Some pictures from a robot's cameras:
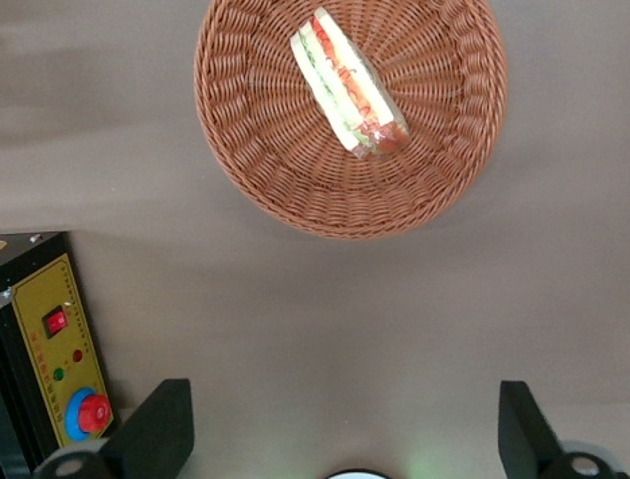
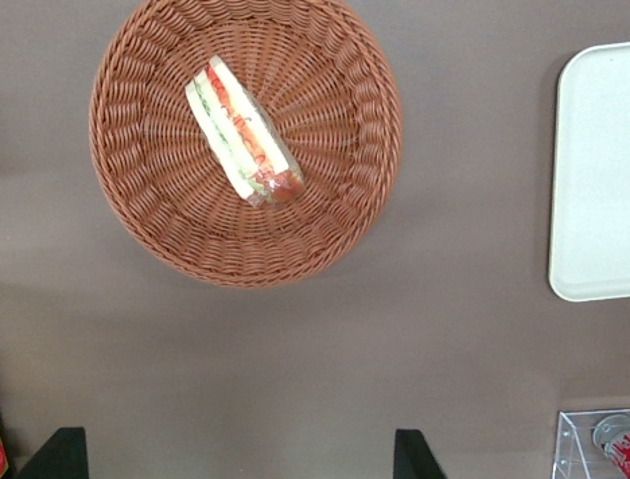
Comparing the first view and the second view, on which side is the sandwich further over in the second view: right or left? left
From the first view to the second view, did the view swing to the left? no
